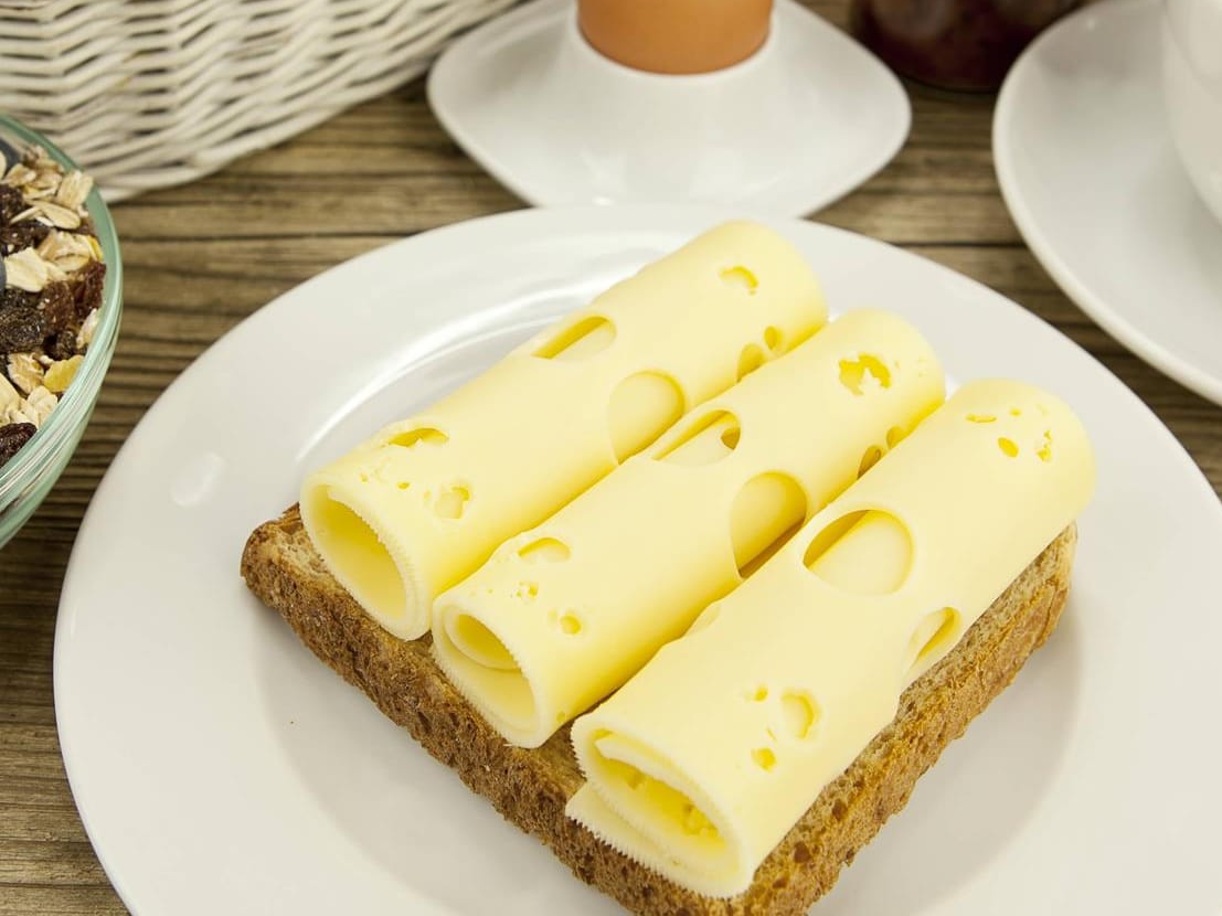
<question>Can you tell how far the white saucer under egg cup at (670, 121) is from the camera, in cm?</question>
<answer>The white saucer under egg cup at (670, 121) sits about 42.8 cm away.</answer>
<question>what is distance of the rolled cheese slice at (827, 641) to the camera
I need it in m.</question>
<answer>It's roughly 0.290 m from the lens.</answer>
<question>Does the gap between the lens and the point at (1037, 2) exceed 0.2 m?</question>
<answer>yes</answer>
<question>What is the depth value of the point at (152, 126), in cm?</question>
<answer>I'd estimate 41.8 cm.</answer>
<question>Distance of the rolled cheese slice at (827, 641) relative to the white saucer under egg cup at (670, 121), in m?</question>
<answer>I'd say 0.167 m.</answer>
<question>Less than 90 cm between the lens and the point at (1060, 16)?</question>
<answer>yes</answer>
